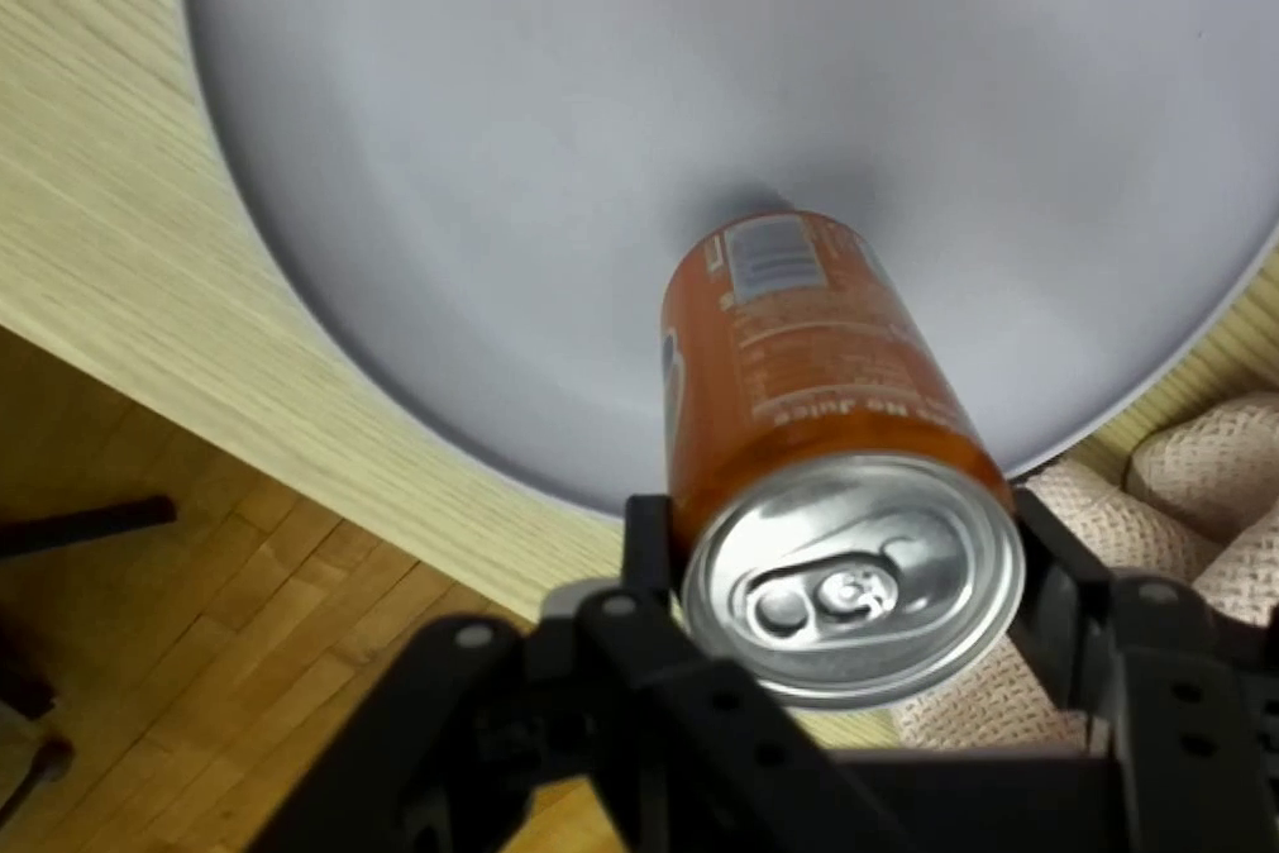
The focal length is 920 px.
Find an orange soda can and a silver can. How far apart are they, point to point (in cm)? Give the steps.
Orange soda can: pixel (846, 533), depth ≈ 14.4 cm
Silver can: pixel (852, 586), depth ≈ 14.7 cm
Difference across the image ≈ 0.9 cm
Depth difference = 14.7 − 14.4 = 0.3 cm
Straight-line distance = √(difference across the image² + depth difference²) = √(0.9² + 0.3²) = 0.9 cm
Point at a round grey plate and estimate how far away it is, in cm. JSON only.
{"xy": [492, 149], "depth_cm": 23.4}
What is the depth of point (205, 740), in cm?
152.2
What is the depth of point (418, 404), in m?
0.267
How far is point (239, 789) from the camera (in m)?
1.587
